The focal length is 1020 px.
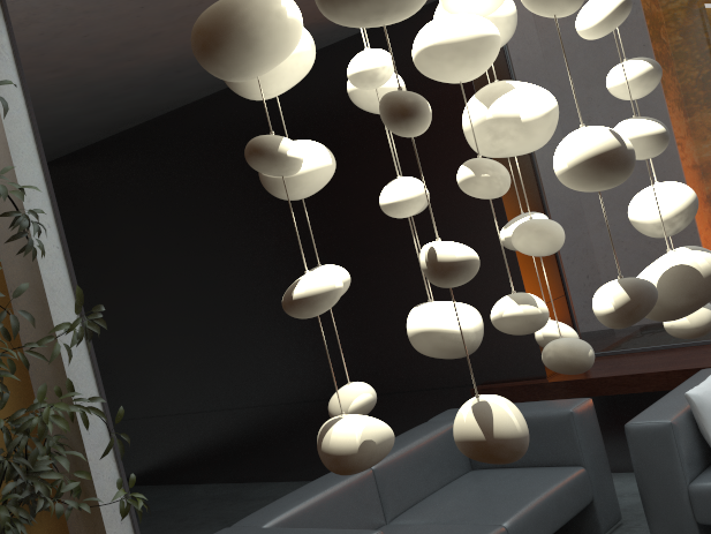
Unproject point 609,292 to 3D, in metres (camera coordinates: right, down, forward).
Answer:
(0.31, 0.03, 1.26)

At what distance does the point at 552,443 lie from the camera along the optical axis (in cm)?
513

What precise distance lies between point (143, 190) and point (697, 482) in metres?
5.29

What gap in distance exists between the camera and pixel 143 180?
8.31m

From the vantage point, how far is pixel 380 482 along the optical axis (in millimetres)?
4931

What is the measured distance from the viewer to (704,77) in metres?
5.76

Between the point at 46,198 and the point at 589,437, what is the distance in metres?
2.85

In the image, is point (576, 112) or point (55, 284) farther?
point (576, 112)

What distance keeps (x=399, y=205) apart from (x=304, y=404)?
6238 mm

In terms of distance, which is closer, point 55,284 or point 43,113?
point 55,284

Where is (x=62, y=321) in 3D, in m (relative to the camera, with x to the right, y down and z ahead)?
(-1.10, 0.20, 3.83)

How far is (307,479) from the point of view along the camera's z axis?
7763 millimetres

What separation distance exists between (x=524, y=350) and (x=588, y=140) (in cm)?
517

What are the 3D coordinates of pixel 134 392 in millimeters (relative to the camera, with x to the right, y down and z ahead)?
(-1928, 1092, 8924)

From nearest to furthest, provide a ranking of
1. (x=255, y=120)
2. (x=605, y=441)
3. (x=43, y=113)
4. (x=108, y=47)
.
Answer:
(x=108, y=47) → (x=605, y=441) → (x=43, y=113) → (x=255, y=120)

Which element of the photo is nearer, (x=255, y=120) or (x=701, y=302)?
(x=701, y=302)

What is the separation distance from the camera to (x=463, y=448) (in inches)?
49.6

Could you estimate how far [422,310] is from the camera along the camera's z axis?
151cm

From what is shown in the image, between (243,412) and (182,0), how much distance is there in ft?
13.6

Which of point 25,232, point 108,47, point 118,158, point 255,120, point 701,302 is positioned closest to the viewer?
point 701,302

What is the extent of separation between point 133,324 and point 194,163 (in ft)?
5.56

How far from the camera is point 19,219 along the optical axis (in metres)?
3.60

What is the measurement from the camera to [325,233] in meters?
7.16
